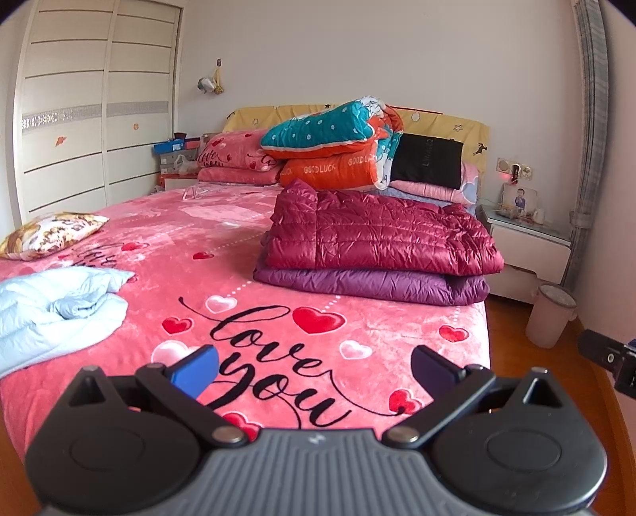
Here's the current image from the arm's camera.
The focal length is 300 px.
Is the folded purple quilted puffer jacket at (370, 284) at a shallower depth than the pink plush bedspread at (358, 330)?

No.

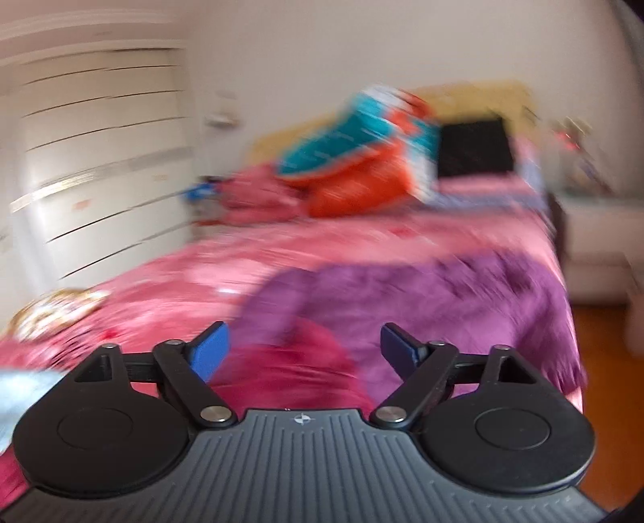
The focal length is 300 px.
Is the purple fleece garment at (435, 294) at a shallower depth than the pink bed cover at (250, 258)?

Yes.

